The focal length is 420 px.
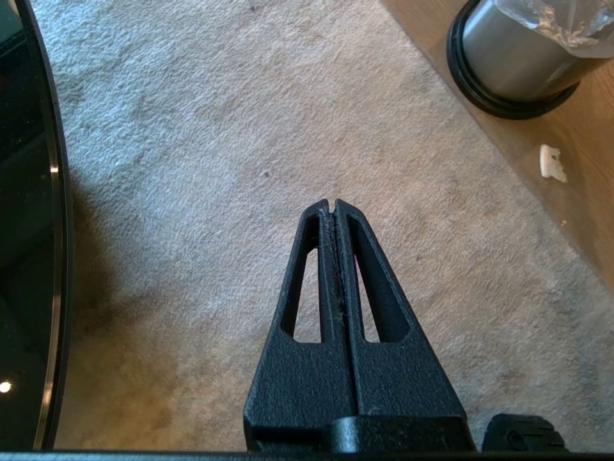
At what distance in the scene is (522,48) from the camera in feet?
1.919

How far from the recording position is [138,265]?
0.647 metres

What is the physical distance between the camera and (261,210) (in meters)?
0.667

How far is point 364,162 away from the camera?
2.248ft

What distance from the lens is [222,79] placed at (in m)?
0.686

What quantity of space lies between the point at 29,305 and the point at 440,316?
1.893 ft

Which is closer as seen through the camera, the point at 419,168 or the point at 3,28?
the point at 3,28

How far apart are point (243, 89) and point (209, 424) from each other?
527mm

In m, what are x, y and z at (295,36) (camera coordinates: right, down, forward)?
(-0.021, -0.320, 0.702)

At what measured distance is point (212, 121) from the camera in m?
0.677

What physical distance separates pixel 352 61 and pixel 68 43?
465mm

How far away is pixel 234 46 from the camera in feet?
2.276

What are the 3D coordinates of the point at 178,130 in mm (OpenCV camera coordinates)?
(-209, -159, 673)

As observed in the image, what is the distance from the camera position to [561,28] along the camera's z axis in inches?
16.14

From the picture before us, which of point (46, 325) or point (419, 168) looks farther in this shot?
point (419, 168)

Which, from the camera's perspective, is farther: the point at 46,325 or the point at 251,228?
the point at 251,228

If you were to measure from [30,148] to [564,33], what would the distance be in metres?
0.460

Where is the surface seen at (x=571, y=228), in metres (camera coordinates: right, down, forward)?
(0.427, -0.002, 0.694)

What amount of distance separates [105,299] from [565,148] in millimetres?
778

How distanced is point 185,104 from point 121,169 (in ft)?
0.482

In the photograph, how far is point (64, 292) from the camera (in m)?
0.229
